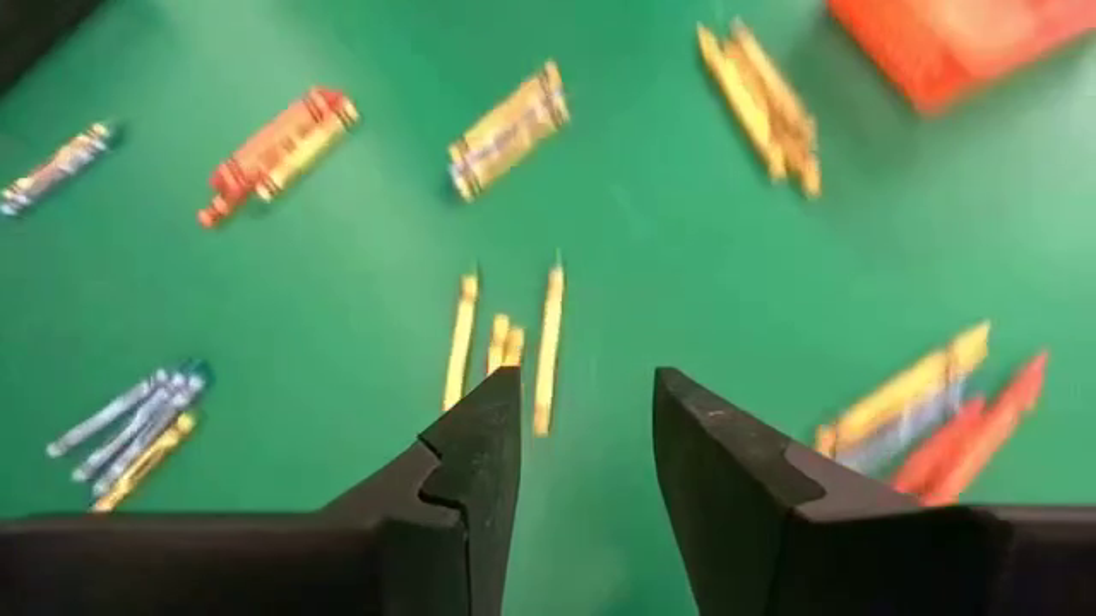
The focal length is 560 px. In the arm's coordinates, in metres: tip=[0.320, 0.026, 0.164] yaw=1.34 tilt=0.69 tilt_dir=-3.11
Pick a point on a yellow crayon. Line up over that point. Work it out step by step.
Yellow crayon: pixel (180, 428)
Spot straight below the gripper: (638, 445)
Error right in the image ≈ -0.247 m
Error up in the image ≈ 0.010 m
Image right, in the arm's axes = (cos(yaw), sin(yaw)) = (cos(1.34), sin(1.34)) = (0.229, 0.973)
Image up, in the arm's axes = (-sin(yaw), cos(yaw)) = (-0.973, 0.229)
Move = error right * image right + error up * image up = -0.247 * (0.229, 0.973) + 0.010 * (-0.973, 0.229) = (-0.066, -0.238) m
New position = tip + move = (0.320, 0.026) + (-0.066, -0.238) = (0.254, -0.212) m
Length of the move = sqrt((-0.066)^2 + (-0.238)^2) = 0.247 m
Lined up before the move (within 0.02 m)? 0.247 >= 0.02, so no
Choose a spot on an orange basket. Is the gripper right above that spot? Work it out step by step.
Orange basket: pixel (946, 45)
Spot straight below the gripper: (638, 445)
Error right in the image ≈ 0.148 m
Error up in the image ≈ 0.171 m
Image right, in the arm's axes = (cos(yaw), sin(yaw)) = (cos(1.34), sin(1.34)) = (0.229, 0.973)
Image up, in the arm's axes = (-sin(yaw), cos(yaw)) = (-0.973, 0.229)
Move = error right * image right + error up * image up = 0.148 * (0.229, 0.973) + 0.171 * (-0.973, 0.229) = (-0.132, 0.183) m
New position = tip + move = (0.320, 0.026) + (-0.132, 0.183) = (0.188, 0.209) m
Length of the move = sqrt((-0.132)^2 + 0.183^2) = 0.226 m
Lined up (within 0.02 m)? 0.226 >= 0.02, so no
